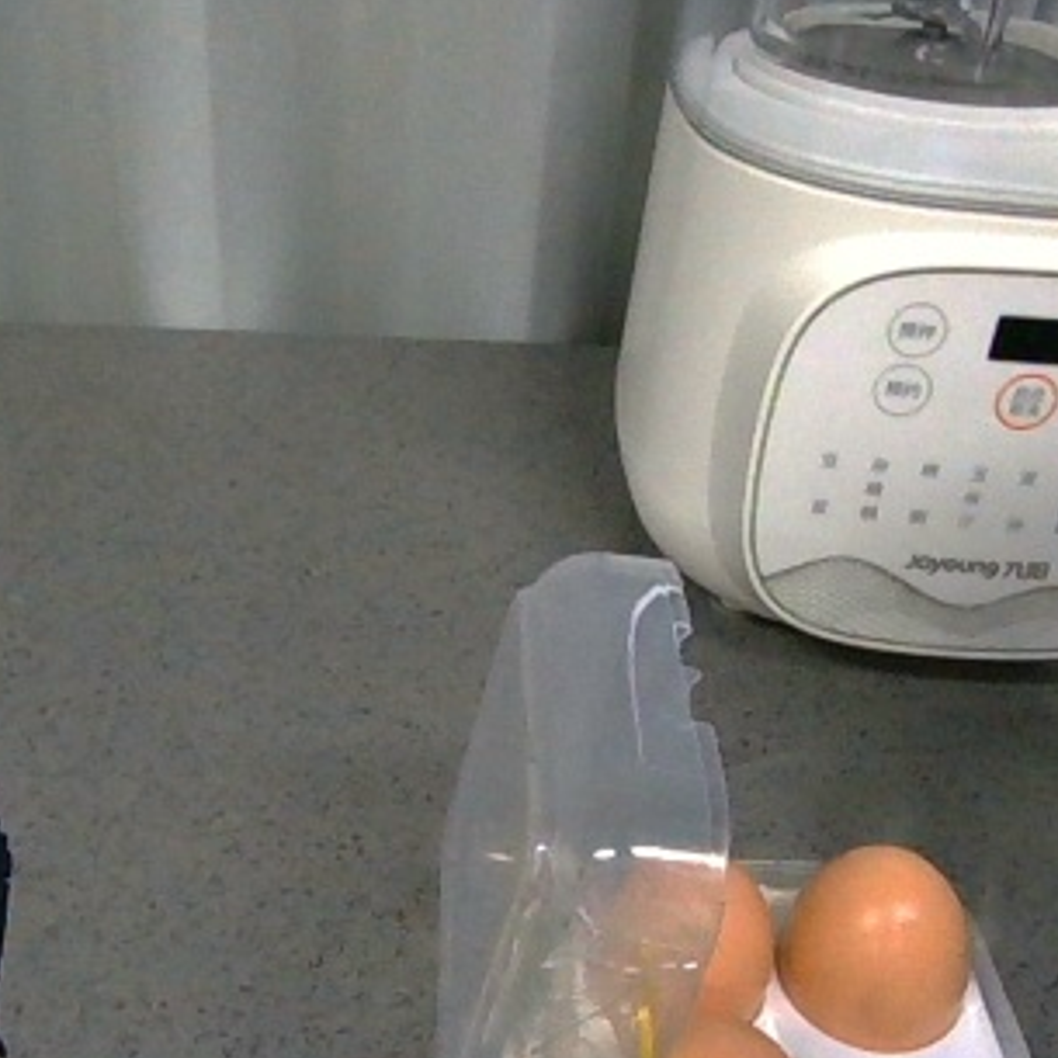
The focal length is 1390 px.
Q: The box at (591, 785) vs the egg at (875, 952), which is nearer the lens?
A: the box
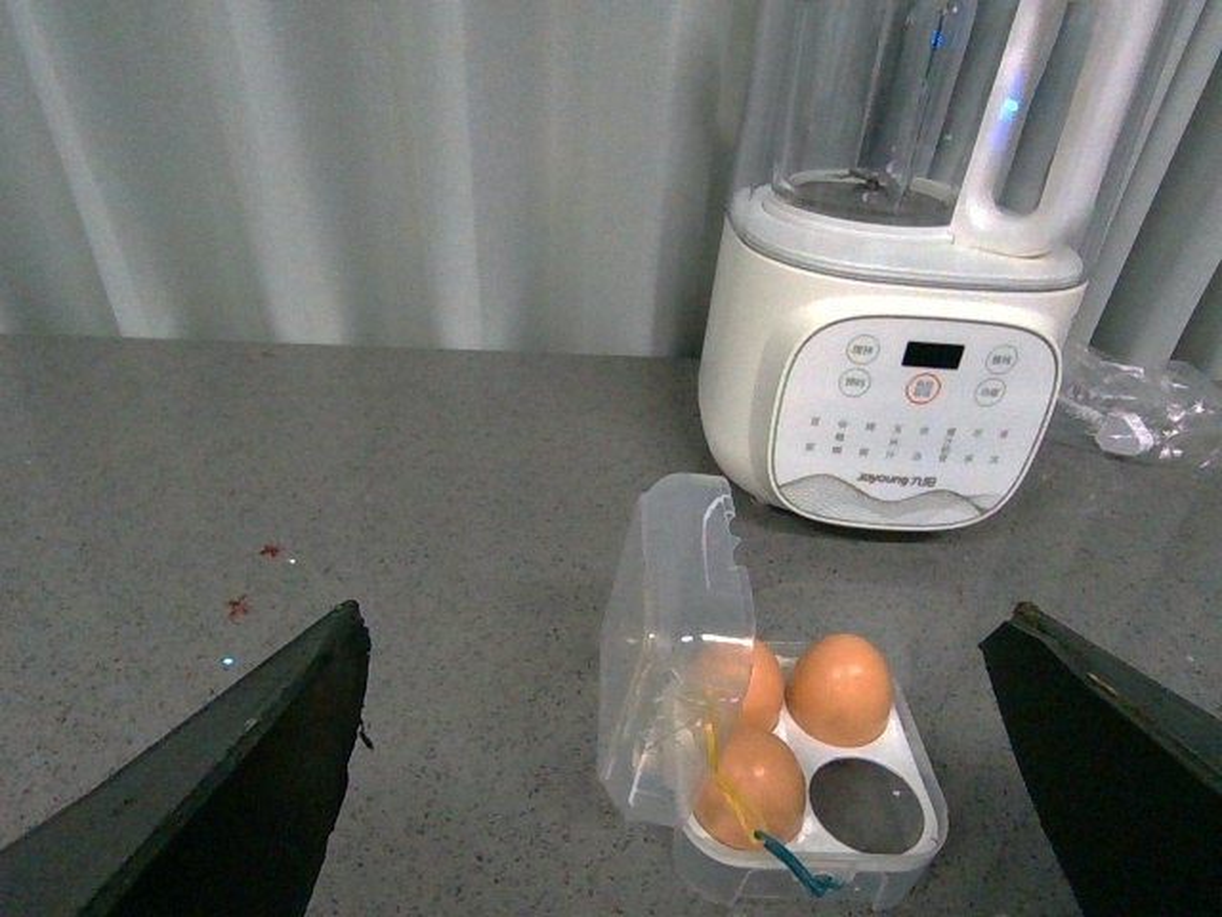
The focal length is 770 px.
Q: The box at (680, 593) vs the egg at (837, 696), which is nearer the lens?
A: the box
